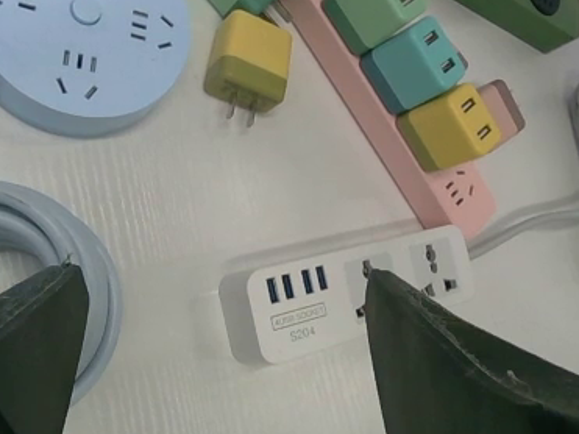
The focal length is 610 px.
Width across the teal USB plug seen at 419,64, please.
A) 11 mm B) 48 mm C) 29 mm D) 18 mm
B
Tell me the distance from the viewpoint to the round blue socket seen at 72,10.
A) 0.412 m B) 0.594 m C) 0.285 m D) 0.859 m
C
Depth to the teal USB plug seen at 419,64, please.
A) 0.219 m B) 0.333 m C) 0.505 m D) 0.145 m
B
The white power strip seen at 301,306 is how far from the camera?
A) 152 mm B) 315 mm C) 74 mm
B
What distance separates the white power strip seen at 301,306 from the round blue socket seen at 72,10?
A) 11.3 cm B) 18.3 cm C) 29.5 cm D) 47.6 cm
B
